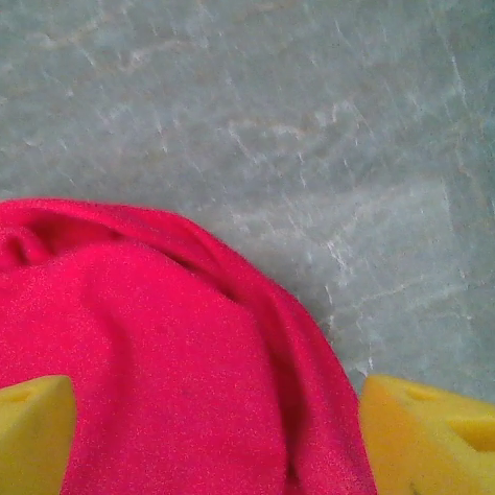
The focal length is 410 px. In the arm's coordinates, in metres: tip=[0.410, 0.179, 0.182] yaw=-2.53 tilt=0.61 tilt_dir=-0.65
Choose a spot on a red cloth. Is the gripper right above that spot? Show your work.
Red cloth: at (212, 387)
Spot straight below the gripper: (266, 334)
Gap right in the picture: about -0.029 m
Gap up in the picture: about -0.027 m
Picture right, in the arm's axes = (cos(yaw), sin(yaw)) = (cos(-2.53), sin(-2.53)) = (-0.819, -0.574)
Picture up, in the arm's axes = (-sin(yaw), cos(yaw)) = (0.574, -0.819)
Move = gap right * picture right + gap up * picture up = -0.029 * (-0.819, -0.574) + (-0.027) * (0.574, -0.819) = (0.008, 0.039) m
New position = tip + move = (0.410, 0.179) + (0.008, 0.039) = (0.418, 0.218) m
Distance to move = sqrt(0.008^2 + 0.039^2) = 0.040 m
Lined up (within 0.02 m)? 0.040 >= 0.02, so no
